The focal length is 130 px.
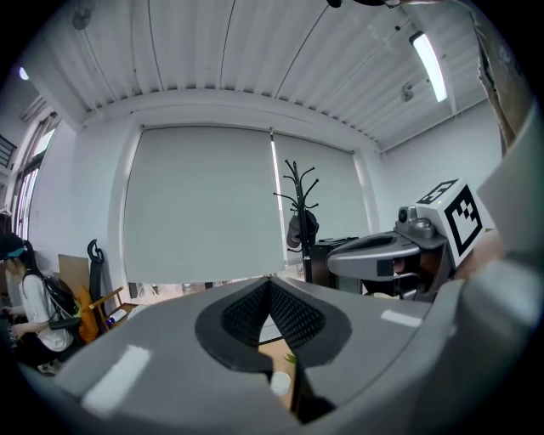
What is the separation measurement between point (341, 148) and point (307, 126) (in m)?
0.926

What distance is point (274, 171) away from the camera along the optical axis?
159.1 cm

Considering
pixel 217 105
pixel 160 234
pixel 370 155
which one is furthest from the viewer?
pixel 370 155

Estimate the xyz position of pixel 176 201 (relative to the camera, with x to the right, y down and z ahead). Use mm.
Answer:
(-974, -137, 1164)

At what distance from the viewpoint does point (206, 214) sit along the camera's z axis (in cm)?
125.0

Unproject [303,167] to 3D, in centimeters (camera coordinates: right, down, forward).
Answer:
(47.2, -67.7, 174.8)

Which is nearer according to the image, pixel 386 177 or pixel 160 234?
pixel 160 234

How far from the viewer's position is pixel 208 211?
1262 millimetres

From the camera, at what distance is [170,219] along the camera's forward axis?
1118 mm

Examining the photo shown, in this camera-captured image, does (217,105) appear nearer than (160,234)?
No

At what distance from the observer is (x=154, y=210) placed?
1070 millimetres

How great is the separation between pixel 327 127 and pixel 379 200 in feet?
5.369

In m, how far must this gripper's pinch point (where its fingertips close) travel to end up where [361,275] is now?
0.091

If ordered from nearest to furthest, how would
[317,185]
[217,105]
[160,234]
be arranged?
[160,234] < [217,105] < [317,185]

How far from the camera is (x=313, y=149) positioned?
190.1 cm

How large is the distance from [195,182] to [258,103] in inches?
50.42

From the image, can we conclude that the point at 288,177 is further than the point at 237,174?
No

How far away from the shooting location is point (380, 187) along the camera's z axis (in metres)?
2.109

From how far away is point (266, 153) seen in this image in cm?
160.4

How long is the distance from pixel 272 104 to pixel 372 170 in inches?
88.41

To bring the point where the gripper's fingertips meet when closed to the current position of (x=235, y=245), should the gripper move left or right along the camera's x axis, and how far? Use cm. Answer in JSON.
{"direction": "left", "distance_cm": 36.3}

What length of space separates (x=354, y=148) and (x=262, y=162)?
2.050 metres

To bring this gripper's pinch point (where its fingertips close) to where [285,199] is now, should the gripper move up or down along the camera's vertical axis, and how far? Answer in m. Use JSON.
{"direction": "up", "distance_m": 0.248}

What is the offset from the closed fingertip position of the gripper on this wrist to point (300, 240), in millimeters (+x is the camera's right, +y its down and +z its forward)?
(231, 144, 874)

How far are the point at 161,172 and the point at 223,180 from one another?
0.730m

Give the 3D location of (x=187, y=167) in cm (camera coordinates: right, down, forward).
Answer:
(-92.5, -53.0, 125.0)

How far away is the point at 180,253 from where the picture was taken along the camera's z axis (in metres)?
1.100
